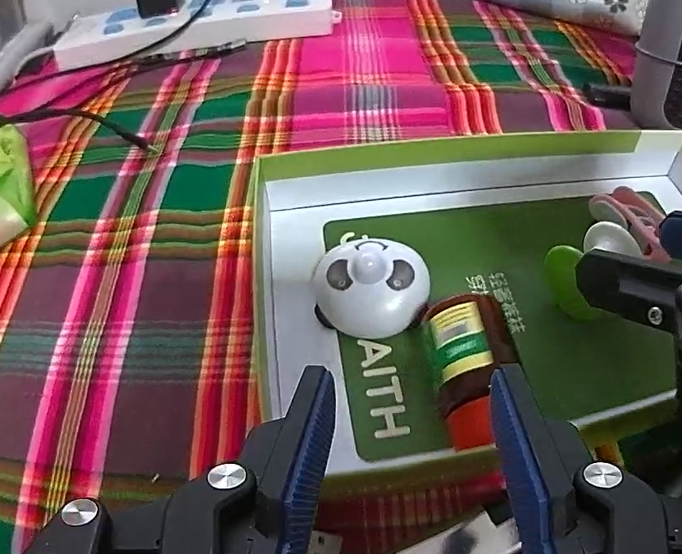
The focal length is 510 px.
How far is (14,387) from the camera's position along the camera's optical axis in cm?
19.0

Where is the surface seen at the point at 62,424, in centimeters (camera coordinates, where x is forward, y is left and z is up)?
(18.0, 11.6, -6.1)

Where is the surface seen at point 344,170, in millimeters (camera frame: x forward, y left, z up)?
(231, -1, 49)

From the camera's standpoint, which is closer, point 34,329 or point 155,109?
point 34,329

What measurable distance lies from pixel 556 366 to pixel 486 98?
190 mm

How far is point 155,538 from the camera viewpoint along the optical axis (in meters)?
0.072

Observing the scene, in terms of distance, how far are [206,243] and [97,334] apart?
6.8 cm

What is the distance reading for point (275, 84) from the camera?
32.6cm

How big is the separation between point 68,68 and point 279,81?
214 mm

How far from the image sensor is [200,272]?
8.90 inches

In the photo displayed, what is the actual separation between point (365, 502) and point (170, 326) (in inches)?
4.29

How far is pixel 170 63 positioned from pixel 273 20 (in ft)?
0.296

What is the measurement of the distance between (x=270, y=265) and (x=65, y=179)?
0.161m

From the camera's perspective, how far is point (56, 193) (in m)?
0.268

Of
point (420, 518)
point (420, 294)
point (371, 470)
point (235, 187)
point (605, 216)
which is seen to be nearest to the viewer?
point (371, 470)

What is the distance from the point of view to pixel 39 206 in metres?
0.260

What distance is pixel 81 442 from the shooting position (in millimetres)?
175

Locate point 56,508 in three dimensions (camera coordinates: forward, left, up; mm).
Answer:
(157, 111, -88)

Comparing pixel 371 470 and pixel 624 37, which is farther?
pixel 624 37

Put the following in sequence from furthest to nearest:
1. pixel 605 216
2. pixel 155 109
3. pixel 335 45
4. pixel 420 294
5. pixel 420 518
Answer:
pixel 335 45
pixel 155 109
pixel 605 216
pixel 420 294
pixel 420 518

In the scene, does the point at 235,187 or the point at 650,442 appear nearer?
the point at 650,442

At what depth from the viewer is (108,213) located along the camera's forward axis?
25.5cm

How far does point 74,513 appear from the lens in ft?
0.227
